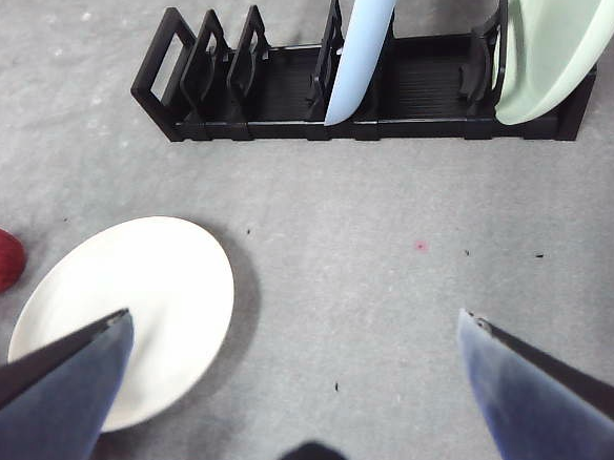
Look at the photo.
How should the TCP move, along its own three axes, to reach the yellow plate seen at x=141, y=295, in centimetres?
left 15.2, down 14.2 and forward 27.2
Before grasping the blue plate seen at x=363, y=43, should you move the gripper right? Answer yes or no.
yes
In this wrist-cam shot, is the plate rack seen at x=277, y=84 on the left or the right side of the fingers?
left
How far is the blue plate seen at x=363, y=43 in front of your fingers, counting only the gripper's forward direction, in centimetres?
23.6
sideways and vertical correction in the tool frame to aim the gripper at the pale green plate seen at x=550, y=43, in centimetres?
right 19.5 and up 7.4
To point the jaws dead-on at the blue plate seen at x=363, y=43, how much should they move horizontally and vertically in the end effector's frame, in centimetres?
right 3.9 and up 7.4
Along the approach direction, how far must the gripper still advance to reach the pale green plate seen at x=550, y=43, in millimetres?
293
